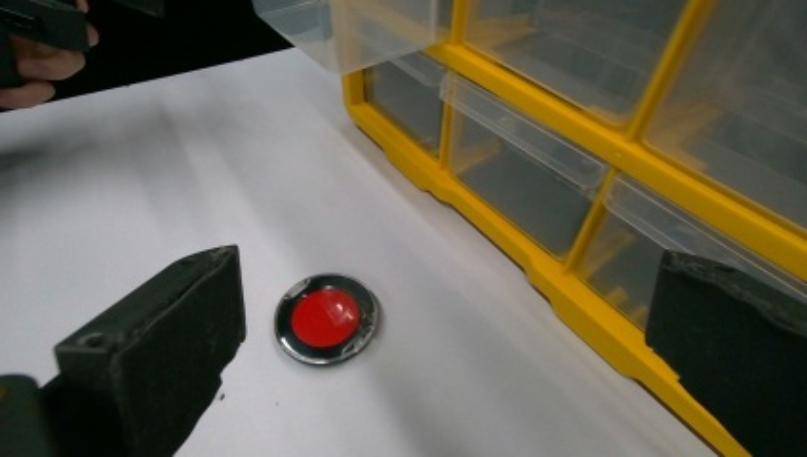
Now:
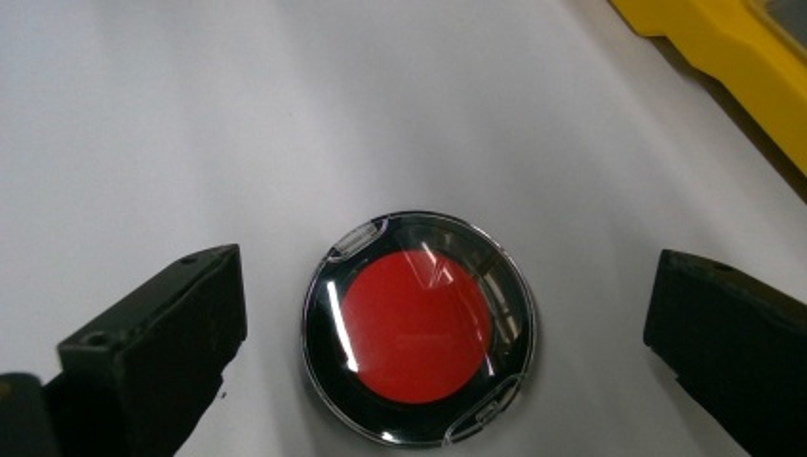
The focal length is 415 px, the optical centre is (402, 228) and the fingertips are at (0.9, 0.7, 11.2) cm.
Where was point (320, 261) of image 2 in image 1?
[280, 299]
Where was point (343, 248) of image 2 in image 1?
[290, 293]
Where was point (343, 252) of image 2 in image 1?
[290, 295]
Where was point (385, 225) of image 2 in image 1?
[308, 282]
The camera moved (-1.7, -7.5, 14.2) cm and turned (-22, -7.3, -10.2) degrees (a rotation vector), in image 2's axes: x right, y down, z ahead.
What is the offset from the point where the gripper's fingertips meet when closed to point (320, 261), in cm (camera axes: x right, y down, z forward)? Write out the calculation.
In image 1: (280, 299)
Lens distortion: small
With the camera's turn undone = (280, 299) rotated by (22, 7.3, 10.2) degrees = (338, 120)
Parallax in y = 120 - 261 = -141 px
Pixels from centre = 120 - 228 = -108 px
Depth = (focal length * move down - pixels from centre * move ahead) / parallax = (415 * (-7.5) - (-108) * 14.2) / (-141) = (-3112.5 - (-1533.6)) / (-141) = -1578.9 / (-141) = 11.2 cm
Right of the camera = (x - centre x) * depth / focal length = (320 - 402) * 11.2 / 415 = -2.2 cm
Down from the camera = (y - centre y) * depth / focal length = (261 - 228) * 11.2 / 415 = 0.9 cm
From the fingertips = (right, down, depth) - fingertips = (-2.2, 0.9, 11.2) - (0.9, 0.7, 11.2) = (-3.1, 0.2, 0.0) cm
If I closed now, would that point be between the fingertips? maybe
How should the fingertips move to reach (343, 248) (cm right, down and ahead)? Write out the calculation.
In image 1: (290, 293)
Lens distortion: small
With the camera's turn undone = (290, 293) rotated by (22, 7.3, 10.2) degrees = (348, 116)
Parallax in y = 116 - 248 = -132 px
Pixels from centre = 116 - 228 = -112 px
Depth = (focal length * move down - pixels from centre * move ahead) / parallax = (415 * (-7.5) - (-112) * 14.2) / (-132) = (-3112.5 - (-1590.4)) / (-132) = -1522.1 / (-132) = 11.5 cm
Right of the camera = (x - centre x) * depth / focal length = (343 - 402) * 11.5 / 415 = -1.6 cm
Down from the camera = (y - centre y) * depth / focal length = (248 - 228) * 11.5 / 415 = 0.6 cm
From the fingertips = (right, down, depth) - fingertips = (-1.6, 0.6, 11.5) - (0.9, 0.7, 11.2) = (-2.5, -0.1, 0.3) cm
If I closed now, would that point be between the fingertips? maybe
